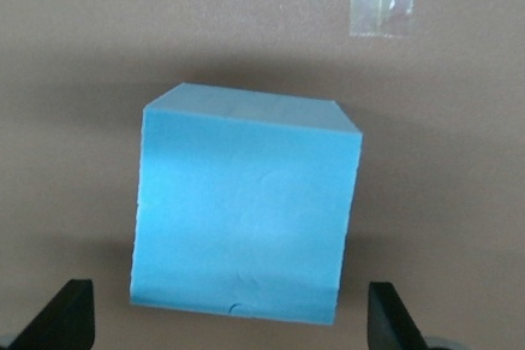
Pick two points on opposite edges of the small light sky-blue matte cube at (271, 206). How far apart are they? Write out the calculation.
True size ≈ 5.9 cm
Endpoints: (138, 191), (348, 215)
Size in the image = sqrt((348 - 138)^2 + (215 - 191)^2) = 211 px
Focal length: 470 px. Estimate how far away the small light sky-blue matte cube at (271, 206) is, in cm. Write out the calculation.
Distance = focal length * true size / size in the image = 470 * 5.9 / 211 = 13.1 cm
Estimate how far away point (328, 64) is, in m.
0.177
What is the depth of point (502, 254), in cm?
19.3
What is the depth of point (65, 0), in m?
0.172
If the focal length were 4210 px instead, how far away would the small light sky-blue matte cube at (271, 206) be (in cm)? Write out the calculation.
Distance = focal length * true size / size in the image = 4210 * 5.9 / 211 = 117.7 cm
